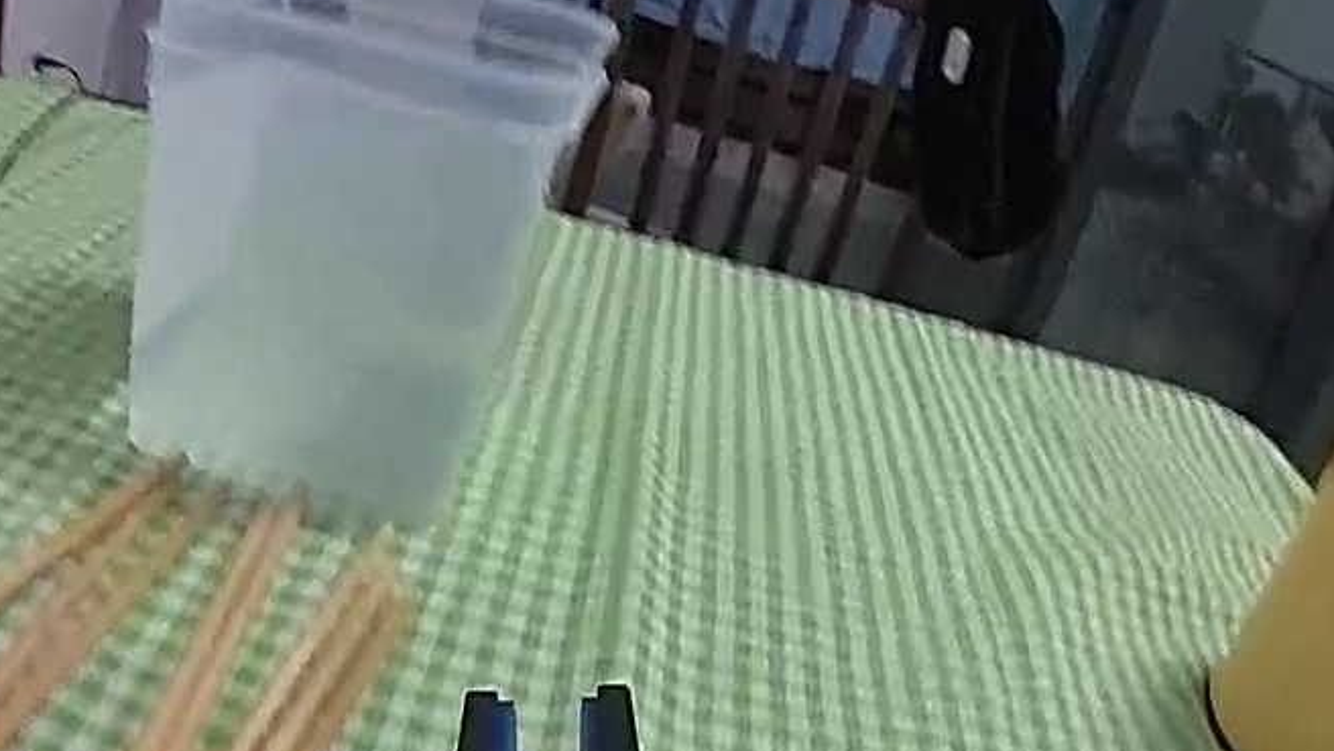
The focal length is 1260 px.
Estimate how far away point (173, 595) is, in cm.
38.8
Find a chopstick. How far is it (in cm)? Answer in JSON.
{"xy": [110, 511], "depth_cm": 41.4}
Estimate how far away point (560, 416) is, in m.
0.559
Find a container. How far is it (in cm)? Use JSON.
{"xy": [358, 135], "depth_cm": 38.6}
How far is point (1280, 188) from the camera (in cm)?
212.2
